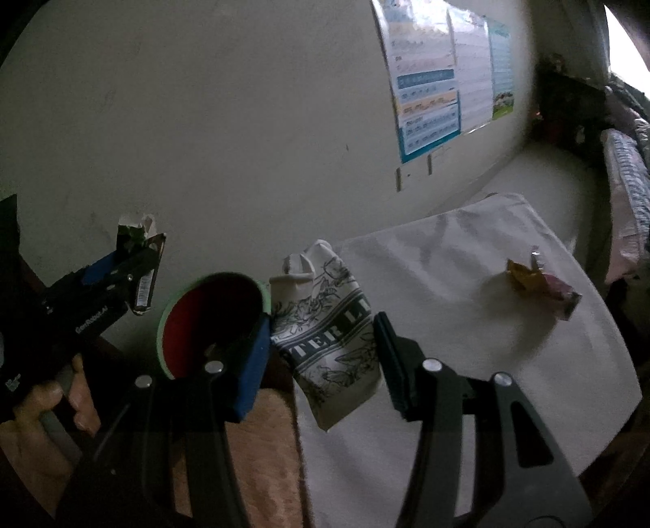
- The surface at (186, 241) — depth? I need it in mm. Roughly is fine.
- It's about 497 millimeters away.
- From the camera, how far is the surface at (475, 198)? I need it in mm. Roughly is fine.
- Its depth is about 1110 millimeters.
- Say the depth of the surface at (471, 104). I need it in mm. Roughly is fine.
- Its depth is about 777 millimeters.
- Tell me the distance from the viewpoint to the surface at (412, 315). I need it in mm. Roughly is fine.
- It's 335 millimeters away.
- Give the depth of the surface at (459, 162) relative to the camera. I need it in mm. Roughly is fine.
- Looks like 921 millimeters.
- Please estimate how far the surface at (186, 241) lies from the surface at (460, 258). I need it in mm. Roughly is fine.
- Looks like 552 millimeters.
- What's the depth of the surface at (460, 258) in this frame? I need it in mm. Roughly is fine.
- 377 millimeters from the camera.
